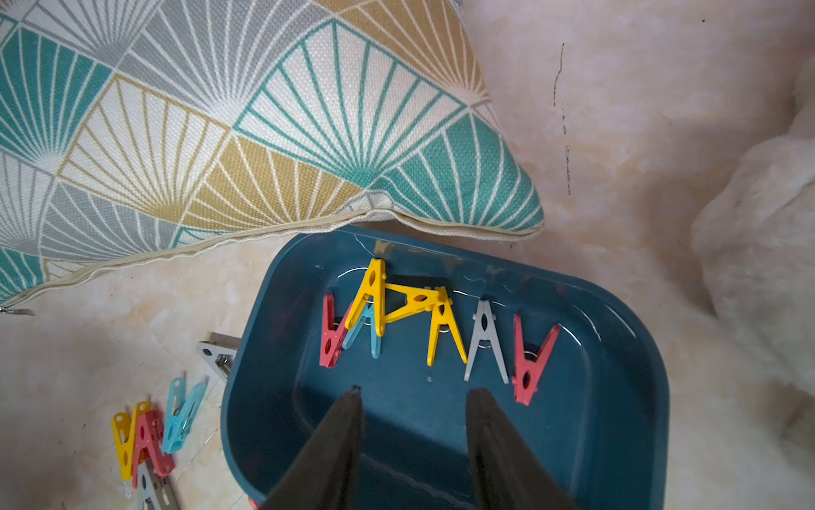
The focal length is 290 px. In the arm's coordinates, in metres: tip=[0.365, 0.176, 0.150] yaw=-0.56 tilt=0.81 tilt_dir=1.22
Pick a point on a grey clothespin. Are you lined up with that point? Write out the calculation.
Grey clothespin: at (485, 319)
Where the gripper would land, going straight down: (448, 381)
Gap right in the image ≈ 0.030 m
Gap up in the image ≈ 0.042 m
Image right, in the arm's axes = (cos(yaw), sin(yaw)) = (cos(-0.56), sin(-0.56)) = (0.847, -0.531)
Image up, in the arm's axes = (-sin(yaw), cos(yaw)) = (0.531, 0.847)
Move = gap right × image right + gap up × image up = 0.030 × (0.847, -0.531) + 0.042 × (0.531, 0.847) = (0.048, 0.020) m
Target = tip + move = (0.365, 0.176) + (0.048, 0.020) = (0.413, 0.196) m
Distance to move = √(0.048² + 0.020²) = 0.052 m
Lined up (within 0.02 m)? 0.052 ≥ 0.02, so no
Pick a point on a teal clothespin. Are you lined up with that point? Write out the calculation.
Teal clothespin: at (369, 307)
Where the gripper would land, going straight down: (448, 381)
Gap right in the image ≈ -0.063 m
Gap up in the image ≈ 0.054 m
Image right, in the arm's axes = (cos(yaw), sin(yaw)) = (cos(-0.56), sin(-0.56)) = (0.847, -0.531)
Image up, in the arm's axes = (-sin(yaw), cos(yaw)) = (0.531, 0.847)
Move = gap right × image right + gap up × image up = -0.063 × (0.847, -0.531) + 0.054 × (0.531, 0.847) = (-0.025, 0.079) m
Target = tip + move = (0.365, 0.176) + (-0.025, 0.079) = (0.340, 0.255) m
Distance to move = √((-0.025)² + 0.079²) = 0.083 m
Lined up (within 0.02 m)? 0.083 ≥ 0.02, so no
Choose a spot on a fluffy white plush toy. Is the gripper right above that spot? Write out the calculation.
Fluffy white plush toy: at (740, 266)
Where the gripper would land, going straight down: (448, 381)
Gap right in the image ≈ 0.150 m
Gap up in the image ≈ 0.056 m
Image right, in the arm's axes = (cos(yaw), sin(yaw)) = (cos(-0.56), sin(-0.56)) = (0.847, -0.531)
Image up, in the arm's axes = (-sin(yaw), cos(yaw)) = (0.531, 0.847)
Move = gap right × image right + gap up × image up = 0.150 × (0.847, -0.531) + 0.056 × (0.531, 0.847) = (0.157, -0.032) m
Target = tip + move = (0.365, 0.176) + (0.157, -0.032) = (0.522, 0.144) m
Distance to move = √(0.157² + (-0.032)²) = 0.160 m
Lined up (within 0.02 m)? 0.160 ≥ 0.02, so no
